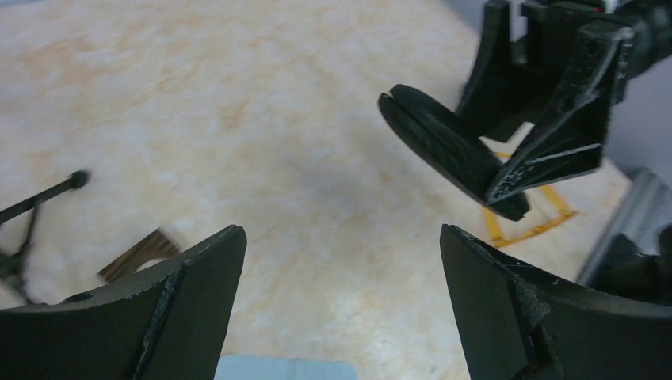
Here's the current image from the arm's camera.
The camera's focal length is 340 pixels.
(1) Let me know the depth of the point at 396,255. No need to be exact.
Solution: Approximately 16 in.
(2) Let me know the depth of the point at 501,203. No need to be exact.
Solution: Approximately 10 in.
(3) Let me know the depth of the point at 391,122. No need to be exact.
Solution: Approximately 9 in.
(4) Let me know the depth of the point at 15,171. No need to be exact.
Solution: Approximately 13 in.
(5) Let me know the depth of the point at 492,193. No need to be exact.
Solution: Approximately 10 in.
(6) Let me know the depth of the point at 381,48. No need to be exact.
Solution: Approximately 23 in.
